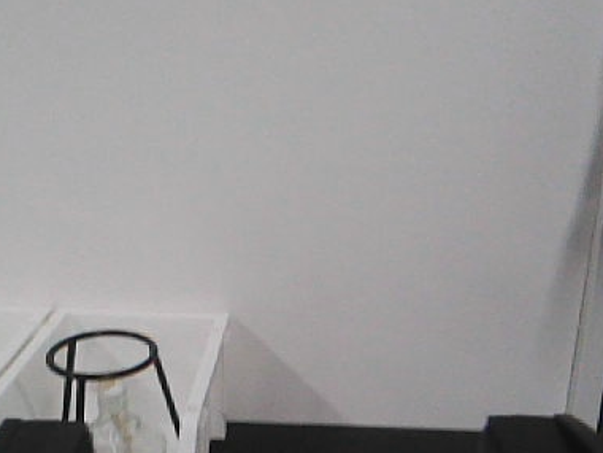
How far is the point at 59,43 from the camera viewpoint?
2.077 ft

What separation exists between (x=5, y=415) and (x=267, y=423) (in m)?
0.250

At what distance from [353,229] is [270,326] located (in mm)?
116

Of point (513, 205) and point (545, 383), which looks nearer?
point (513, 205)

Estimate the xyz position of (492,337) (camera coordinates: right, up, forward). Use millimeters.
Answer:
(170, -99, 699)

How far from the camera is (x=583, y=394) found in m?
0.699

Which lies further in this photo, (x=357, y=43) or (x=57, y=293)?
(x=57, y=293)

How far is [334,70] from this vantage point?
25.07 inches

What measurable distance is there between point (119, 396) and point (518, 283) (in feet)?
1.145

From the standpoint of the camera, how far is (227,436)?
702mm

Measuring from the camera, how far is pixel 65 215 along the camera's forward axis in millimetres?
673

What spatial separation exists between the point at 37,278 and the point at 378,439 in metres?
0.338

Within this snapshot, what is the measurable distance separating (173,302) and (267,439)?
5.89 inches

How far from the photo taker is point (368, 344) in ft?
2.306

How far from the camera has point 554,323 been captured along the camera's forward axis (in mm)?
694

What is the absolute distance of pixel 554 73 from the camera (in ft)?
2.085

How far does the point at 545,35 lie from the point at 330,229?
0.229 m

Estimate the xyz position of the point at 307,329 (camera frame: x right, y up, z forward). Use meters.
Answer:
(0.005, -0.093, 0.700)

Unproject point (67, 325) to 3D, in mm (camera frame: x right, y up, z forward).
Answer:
(-204, -86, 677)

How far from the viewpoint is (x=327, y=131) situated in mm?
650

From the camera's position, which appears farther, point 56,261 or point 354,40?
point 56,261
